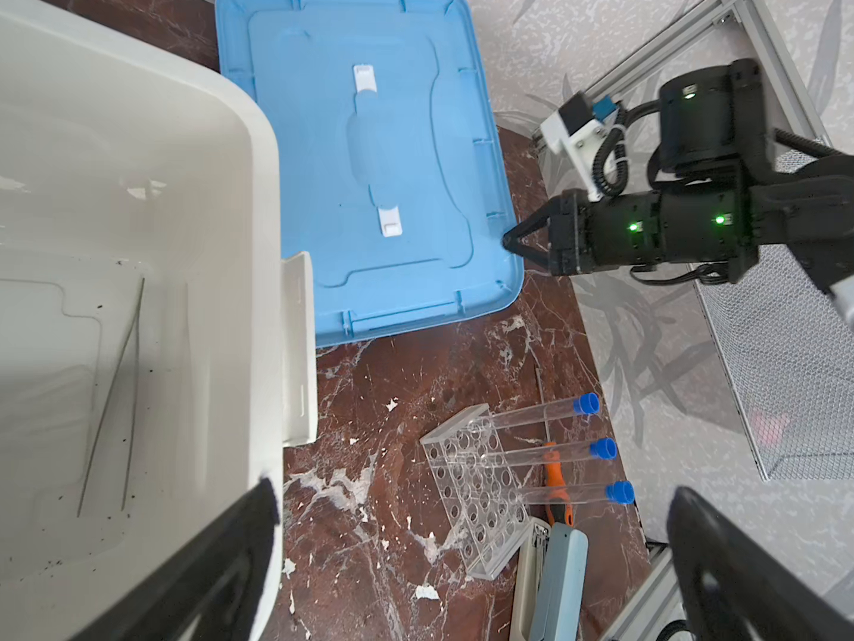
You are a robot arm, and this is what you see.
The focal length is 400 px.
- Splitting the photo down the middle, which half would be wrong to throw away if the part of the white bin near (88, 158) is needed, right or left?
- Left.
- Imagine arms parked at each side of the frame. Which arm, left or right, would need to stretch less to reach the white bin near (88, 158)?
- Left.
